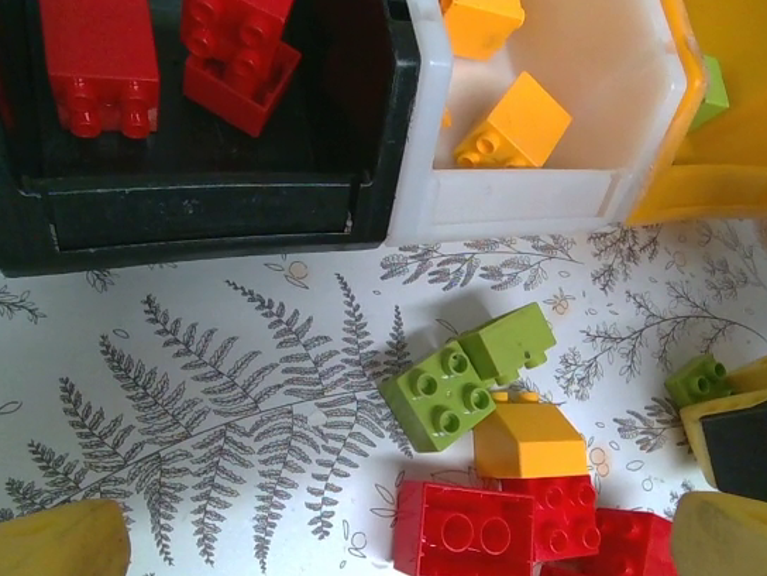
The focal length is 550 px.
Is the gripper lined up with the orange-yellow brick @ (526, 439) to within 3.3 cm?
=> No.
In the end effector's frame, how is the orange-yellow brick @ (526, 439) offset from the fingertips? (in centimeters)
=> Right by 5.0 cm / down by 5.8 cm / forward by 9.6 cm.
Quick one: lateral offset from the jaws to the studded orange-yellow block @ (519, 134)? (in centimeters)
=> Right by 5.3 cm.
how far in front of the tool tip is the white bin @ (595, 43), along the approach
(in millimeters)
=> 200 mm.
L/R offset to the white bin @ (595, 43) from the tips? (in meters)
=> Right by 0.089 m.
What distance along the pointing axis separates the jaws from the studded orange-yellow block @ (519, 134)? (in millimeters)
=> 175 mm.
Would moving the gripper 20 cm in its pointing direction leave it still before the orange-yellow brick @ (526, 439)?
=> No.
